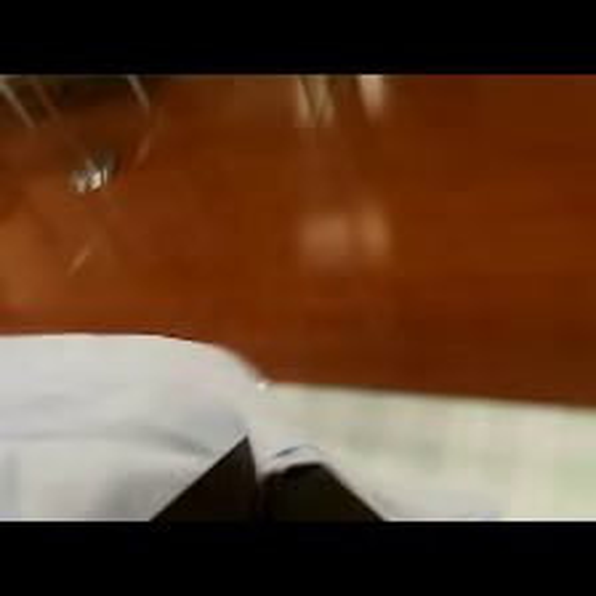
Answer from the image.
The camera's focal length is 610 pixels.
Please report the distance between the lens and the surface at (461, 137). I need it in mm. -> 945 mm
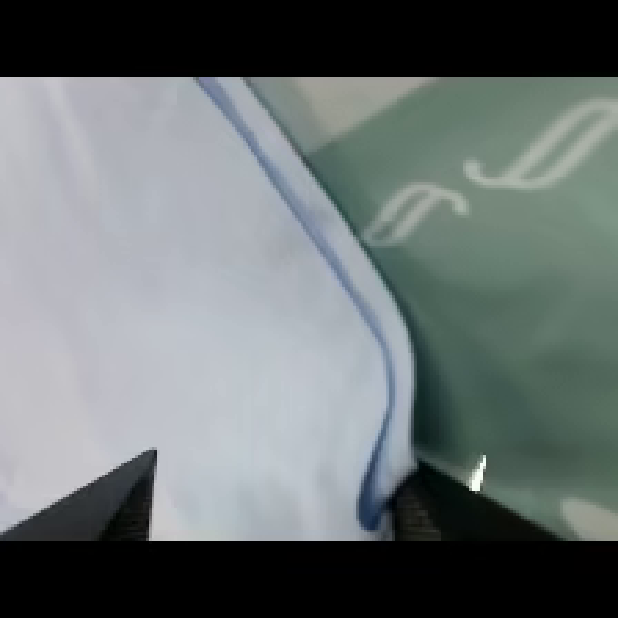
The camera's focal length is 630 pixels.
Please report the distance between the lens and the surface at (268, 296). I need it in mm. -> 182 mm
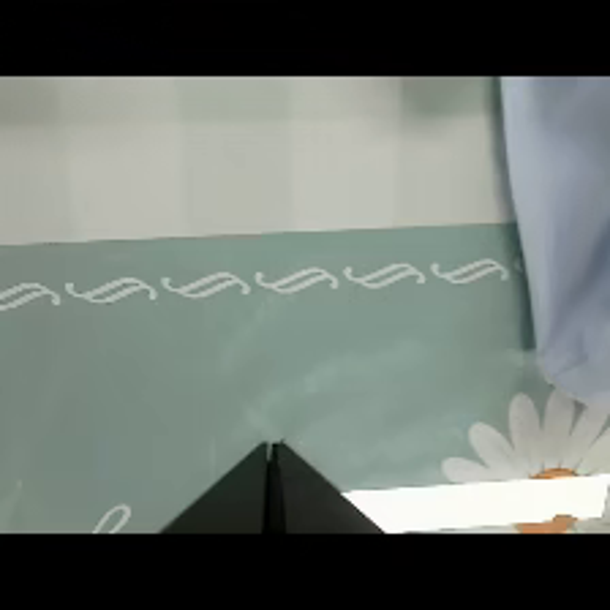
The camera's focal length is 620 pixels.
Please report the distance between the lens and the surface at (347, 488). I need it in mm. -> 297 mm
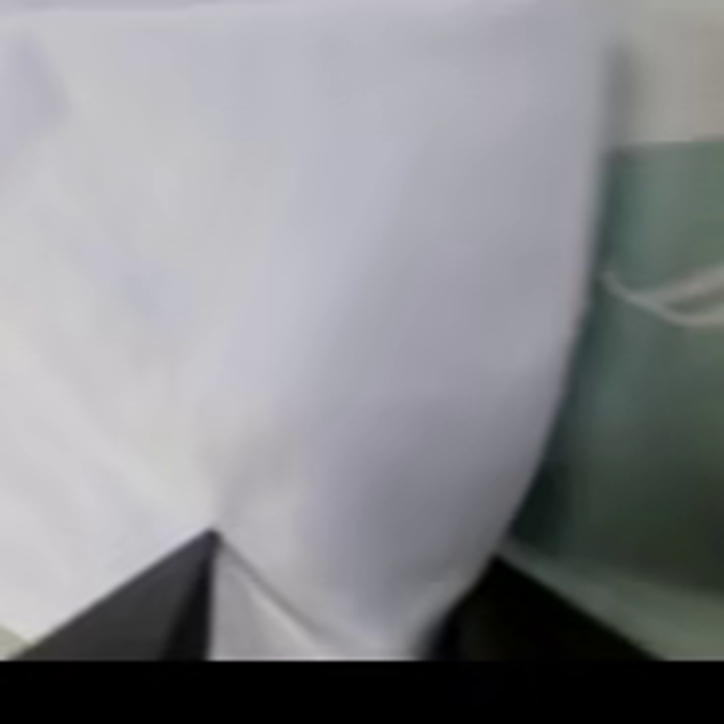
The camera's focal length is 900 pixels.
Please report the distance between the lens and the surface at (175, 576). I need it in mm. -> 163 mm
